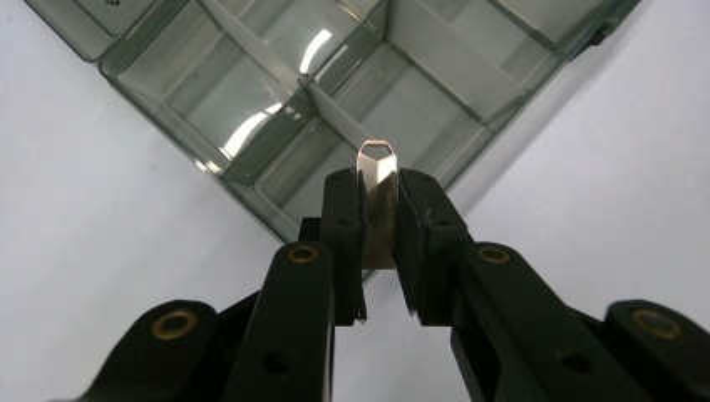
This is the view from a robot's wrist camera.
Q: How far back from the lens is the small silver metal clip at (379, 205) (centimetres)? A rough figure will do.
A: Estimated at 10cm.
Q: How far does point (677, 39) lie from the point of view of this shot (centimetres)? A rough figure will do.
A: About 17cm from the camera.
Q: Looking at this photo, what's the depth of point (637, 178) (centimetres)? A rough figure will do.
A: Estimated at 17cm.
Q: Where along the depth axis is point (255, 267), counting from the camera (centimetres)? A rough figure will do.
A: The camera is 17cm from point (255, 267).
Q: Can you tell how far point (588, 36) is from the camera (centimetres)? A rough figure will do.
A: Looks like 13cm.
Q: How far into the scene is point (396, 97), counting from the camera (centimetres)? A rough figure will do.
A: The depth is 17cm.
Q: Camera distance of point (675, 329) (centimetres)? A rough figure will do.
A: That's 5cm.
